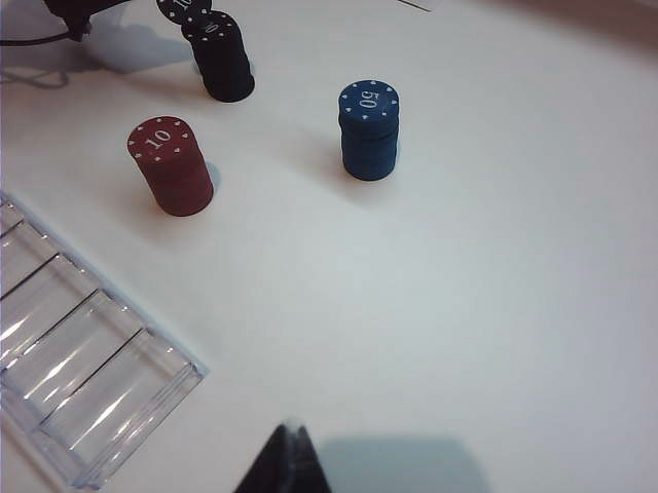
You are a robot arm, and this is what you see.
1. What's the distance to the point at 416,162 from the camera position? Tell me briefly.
34.2 centimeters from the camera.
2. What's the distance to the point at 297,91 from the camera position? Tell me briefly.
38.5 centimeters from the camera.
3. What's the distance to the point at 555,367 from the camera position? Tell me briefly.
26.0 centimeters from the camera.
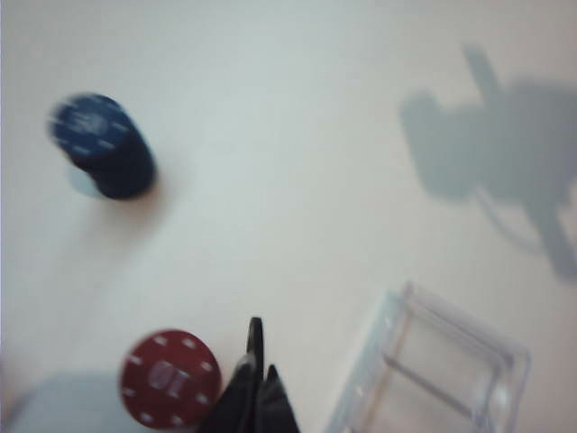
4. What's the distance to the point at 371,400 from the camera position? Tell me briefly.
23.1 centimeters from the camera.
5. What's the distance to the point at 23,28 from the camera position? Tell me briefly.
30.5 centimeters from the camera.
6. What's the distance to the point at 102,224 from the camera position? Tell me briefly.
25.3 centimeters from the camera.
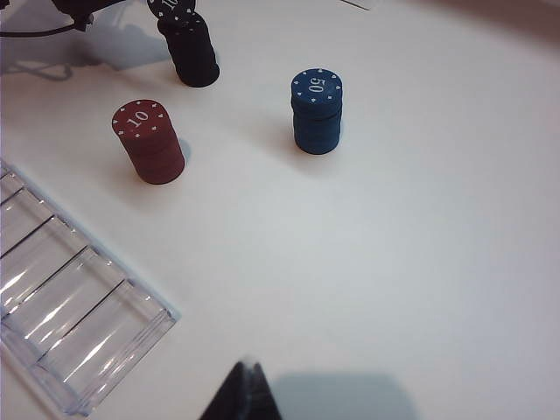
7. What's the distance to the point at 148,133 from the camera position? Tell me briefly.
27.9 centimeters from the camera.
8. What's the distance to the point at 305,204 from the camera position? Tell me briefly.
30.8 centimeters from the camera.
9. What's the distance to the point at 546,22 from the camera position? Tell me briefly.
41.8 centimeters from the camera.
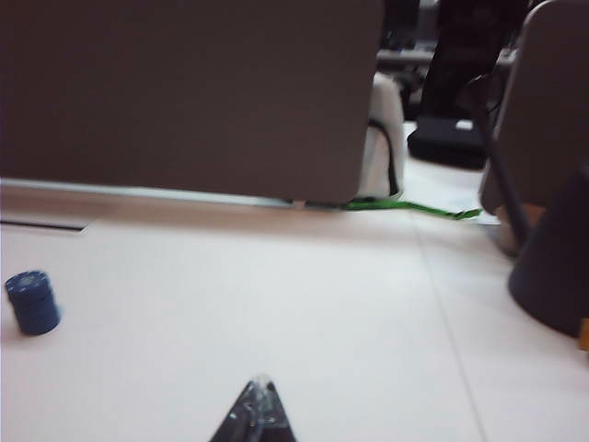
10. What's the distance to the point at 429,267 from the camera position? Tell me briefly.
59.3 centimeters from the camera.
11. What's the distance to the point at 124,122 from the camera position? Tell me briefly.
68.6 centimeters from the camera.
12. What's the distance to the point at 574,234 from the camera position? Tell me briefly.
46.1 centimeters from the camera.
